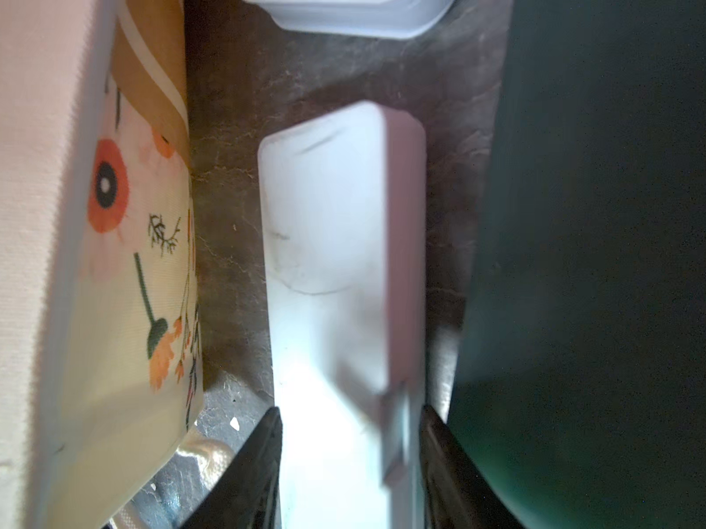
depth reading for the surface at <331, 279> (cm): 10
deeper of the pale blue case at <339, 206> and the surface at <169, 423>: surface at <169, 423>
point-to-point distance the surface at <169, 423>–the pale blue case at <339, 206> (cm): 11
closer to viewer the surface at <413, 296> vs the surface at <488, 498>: surface at <488, 498>
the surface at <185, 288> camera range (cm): 14
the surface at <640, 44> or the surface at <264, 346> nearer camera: surface at <640, 44>
